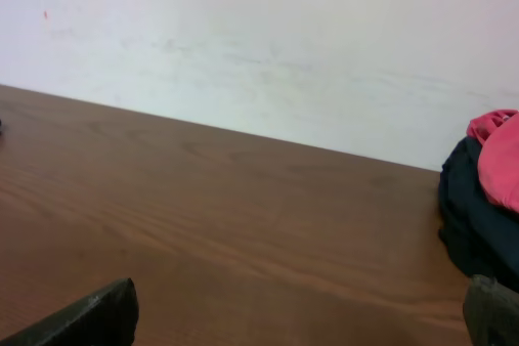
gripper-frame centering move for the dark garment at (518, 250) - 8.0 inches to the right; 4.4 inches down
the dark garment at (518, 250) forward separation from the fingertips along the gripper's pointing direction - 7.1 inches
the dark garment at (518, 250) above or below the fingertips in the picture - above
